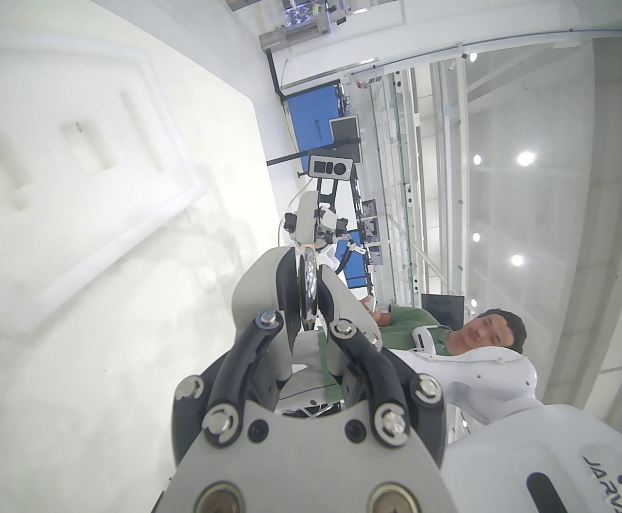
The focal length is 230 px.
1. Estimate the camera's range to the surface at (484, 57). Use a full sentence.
The estimated depth of the surface at (484, 57) from the camera is 333.5cm.
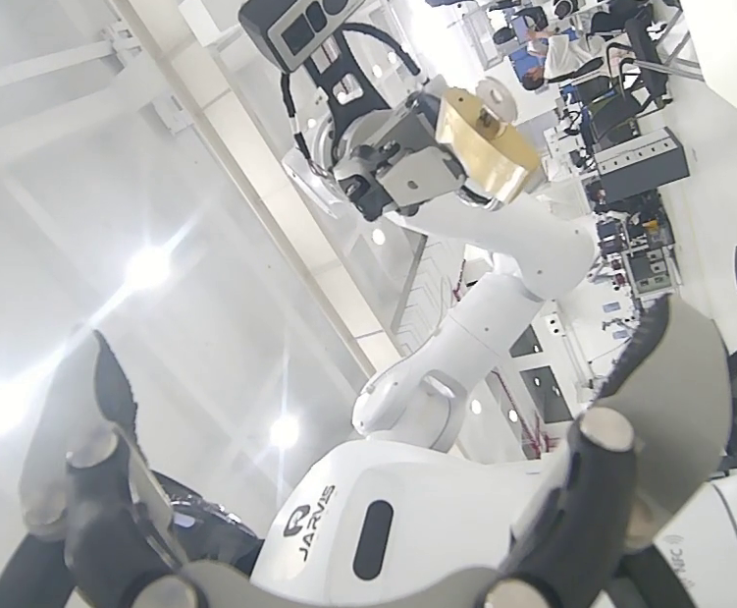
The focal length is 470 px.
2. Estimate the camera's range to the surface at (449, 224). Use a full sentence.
The estimated depth of the surface at (449, 224) from the camera is 47.3cm.
